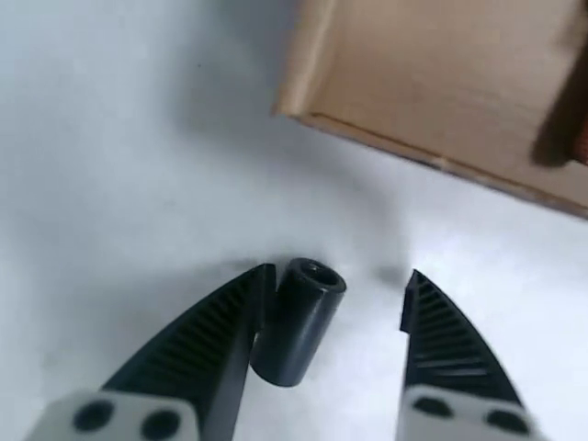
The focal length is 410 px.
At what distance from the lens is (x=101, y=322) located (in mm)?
130

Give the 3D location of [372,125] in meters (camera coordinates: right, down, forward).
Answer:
(0.019, -0.026, 0.111)

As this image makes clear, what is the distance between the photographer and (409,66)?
0.11 meters

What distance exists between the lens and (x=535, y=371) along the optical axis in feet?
0.41

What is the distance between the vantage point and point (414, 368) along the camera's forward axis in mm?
88

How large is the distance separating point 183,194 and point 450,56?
8.1 cm

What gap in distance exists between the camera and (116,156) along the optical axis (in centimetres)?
11.6

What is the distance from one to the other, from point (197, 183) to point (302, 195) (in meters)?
0.03

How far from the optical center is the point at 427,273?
0.392 feet

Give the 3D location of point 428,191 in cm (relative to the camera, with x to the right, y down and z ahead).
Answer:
(3.5, -0.8, 11.4)

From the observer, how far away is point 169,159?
0.379ft

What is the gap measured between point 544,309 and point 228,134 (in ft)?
0.34

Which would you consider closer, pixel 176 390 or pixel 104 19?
pixel 176 390

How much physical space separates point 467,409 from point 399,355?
0.05m

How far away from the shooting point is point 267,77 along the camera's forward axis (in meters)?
0.11

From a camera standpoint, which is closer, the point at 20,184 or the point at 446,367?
the point at 446,367

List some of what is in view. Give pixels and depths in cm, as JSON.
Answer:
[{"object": "short black cylindrical sleeve", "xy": [299, 322], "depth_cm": 12.1}]

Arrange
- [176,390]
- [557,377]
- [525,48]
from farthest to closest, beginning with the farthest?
1. [557,377]
2. [525,48]
3. [176,390]
